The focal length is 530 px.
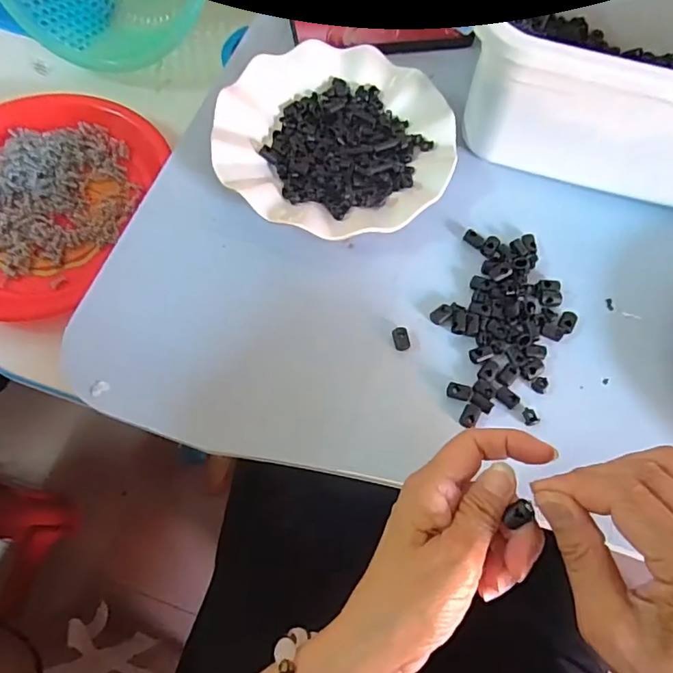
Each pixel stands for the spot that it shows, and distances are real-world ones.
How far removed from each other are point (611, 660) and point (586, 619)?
17mm

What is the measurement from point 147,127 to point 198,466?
630 mm

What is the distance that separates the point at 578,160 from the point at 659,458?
0.25m

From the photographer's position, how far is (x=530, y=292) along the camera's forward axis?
0.39m

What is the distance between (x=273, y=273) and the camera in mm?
373

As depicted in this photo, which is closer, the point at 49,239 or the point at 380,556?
the point at 380,556

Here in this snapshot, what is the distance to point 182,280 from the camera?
0.37m

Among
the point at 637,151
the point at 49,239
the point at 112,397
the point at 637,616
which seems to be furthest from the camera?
the point at 49,239

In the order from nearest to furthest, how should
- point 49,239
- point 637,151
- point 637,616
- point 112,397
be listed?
point 637,616 → point 112,397 → point 637,151 → point 49,239

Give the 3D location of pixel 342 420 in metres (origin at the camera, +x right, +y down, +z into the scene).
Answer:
(0.004, 0.056, 0.349)

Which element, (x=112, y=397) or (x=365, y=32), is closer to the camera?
(x=112, y=397)

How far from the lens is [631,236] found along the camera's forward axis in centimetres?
42.0

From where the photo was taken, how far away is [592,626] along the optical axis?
0.24 meters

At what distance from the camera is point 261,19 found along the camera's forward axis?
1.584ft

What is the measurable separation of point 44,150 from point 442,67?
0.36m

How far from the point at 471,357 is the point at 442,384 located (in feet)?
0.10

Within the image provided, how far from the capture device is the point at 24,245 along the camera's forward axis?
451mm

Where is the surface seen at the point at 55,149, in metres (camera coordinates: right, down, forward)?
(-0.254, -0.169, 0.478)

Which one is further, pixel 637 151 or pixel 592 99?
pixel 637 151

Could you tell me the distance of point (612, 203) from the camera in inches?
16.90

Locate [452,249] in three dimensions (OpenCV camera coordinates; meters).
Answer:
(0.087, -0.065, 0.398)

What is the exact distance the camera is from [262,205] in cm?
38.0

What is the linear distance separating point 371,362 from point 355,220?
10.6cm
